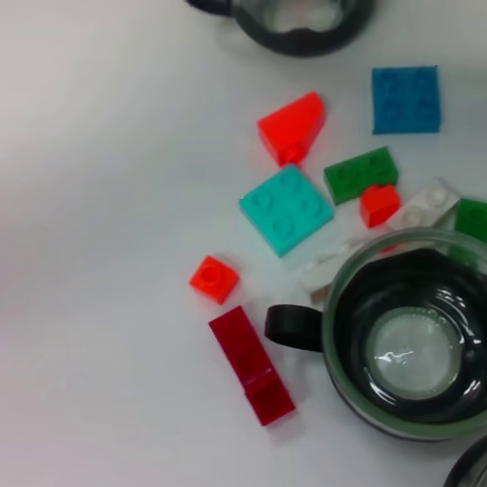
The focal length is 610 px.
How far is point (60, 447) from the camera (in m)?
0.244
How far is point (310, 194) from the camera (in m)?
0.271
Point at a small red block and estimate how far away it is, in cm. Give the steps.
Position in the image: (288, 131)
Opposite edges: (267, 147), (325, 116)
Size in pixels = sqrt((325 - 267)^2 + (147 - 116)^2) = 66 px
True size: about 3.1 cm
Distance from the camera = focal length * true size / size in pixels = 610 * 3.1 / 66 = 28.7 cm
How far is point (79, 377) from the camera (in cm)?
25.4
